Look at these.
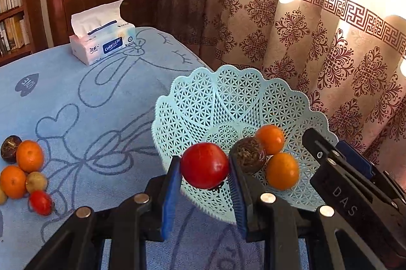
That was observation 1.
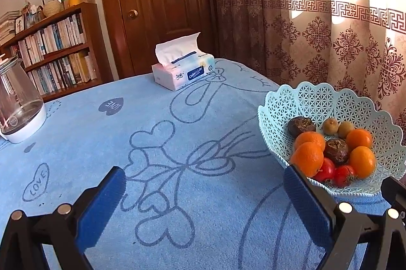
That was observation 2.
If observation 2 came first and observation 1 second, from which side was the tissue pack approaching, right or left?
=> Right
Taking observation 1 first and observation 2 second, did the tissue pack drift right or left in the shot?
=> Right
